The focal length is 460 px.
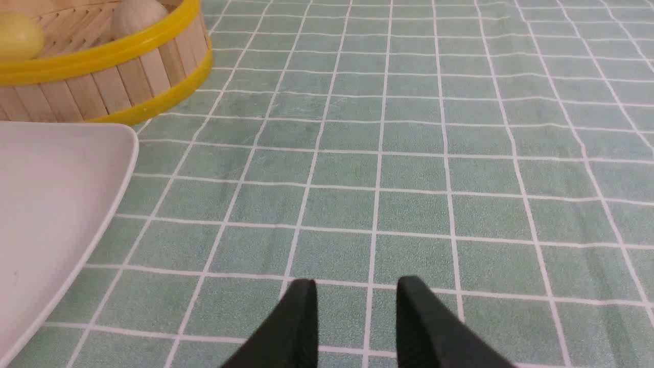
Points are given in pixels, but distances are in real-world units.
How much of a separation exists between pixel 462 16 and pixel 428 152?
0.246 metres

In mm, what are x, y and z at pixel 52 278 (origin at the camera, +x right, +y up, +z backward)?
(-160, -49, -263)

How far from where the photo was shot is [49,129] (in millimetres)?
344

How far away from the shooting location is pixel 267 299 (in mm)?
255

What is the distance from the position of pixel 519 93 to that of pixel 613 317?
0.704 feet

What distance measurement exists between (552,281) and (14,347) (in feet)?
0.889

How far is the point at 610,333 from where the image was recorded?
0.766 ft

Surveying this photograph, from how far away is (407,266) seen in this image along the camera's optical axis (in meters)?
0.268

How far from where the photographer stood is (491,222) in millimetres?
290

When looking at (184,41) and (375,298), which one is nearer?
(375,298)

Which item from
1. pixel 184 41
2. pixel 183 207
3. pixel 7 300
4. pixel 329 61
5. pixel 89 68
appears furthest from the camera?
pixel 329 61

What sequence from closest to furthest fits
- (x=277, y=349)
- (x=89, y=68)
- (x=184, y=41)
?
1. (x=277, y=349)
2. (x=89, y=68)
3. (x=184, y=41)

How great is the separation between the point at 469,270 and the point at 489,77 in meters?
0.220

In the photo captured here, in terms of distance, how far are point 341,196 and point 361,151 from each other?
5.0cm

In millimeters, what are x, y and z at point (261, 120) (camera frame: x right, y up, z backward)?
(-62, 59, -380)

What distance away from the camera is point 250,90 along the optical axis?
414 millimetres

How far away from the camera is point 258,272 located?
0.268 m

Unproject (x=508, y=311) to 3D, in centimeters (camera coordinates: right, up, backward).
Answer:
(9.0, -6.3, -24.5)

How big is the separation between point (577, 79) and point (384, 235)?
0.253 m

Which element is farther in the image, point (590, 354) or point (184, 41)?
point (184, 41)

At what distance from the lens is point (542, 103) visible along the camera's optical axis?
0.383m

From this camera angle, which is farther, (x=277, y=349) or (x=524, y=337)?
(x=524, y=337)

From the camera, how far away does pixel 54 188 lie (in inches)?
12.50
